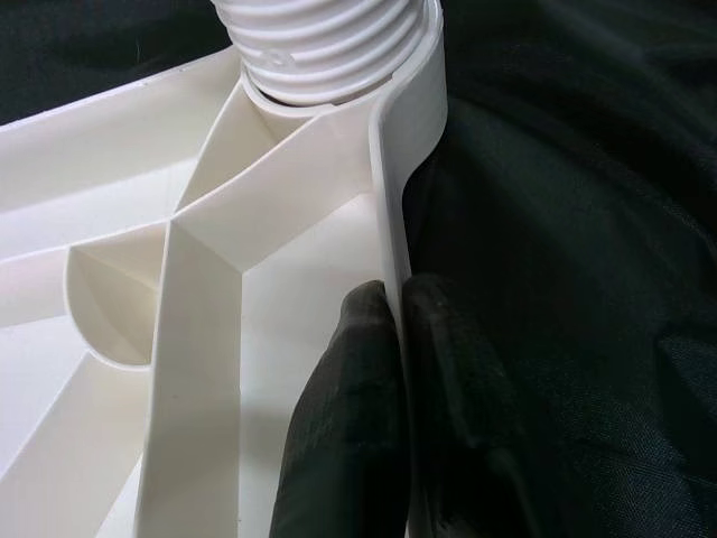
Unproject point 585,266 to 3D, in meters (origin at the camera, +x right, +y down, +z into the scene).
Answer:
(0.051, -0.001, 0.103)

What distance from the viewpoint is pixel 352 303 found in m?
0.08

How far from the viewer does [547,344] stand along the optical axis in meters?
0.10

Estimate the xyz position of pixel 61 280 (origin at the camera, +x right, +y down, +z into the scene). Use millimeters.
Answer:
(-97, 4, 146)

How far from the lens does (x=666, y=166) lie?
11.2 centimetres

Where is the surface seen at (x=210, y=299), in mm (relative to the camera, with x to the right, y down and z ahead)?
(-43, 9, 130)

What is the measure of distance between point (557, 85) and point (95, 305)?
0.14m

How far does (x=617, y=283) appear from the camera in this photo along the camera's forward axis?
0.10 meters

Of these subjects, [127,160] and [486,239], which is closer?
[486,239]

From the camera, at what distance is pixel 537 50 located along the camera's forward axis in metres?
0.13

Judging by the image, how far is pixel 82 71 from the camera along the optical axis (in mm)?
178

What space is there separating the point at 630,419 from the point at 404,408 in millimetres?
59

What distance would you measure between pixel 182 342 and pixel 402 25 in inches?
3.67

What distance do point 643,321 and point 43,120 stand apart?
0.17 meters

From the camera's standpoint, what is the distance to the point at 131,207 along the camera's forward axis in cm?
17.2

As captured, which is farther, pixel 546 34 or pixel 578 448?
pixel 546 34

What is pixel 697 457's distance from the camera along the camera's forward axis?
8.7 centimetres

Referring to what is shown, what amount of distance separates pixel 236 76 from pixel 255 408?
0.09m

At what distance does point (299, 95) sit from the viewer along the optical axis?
0.11 meters
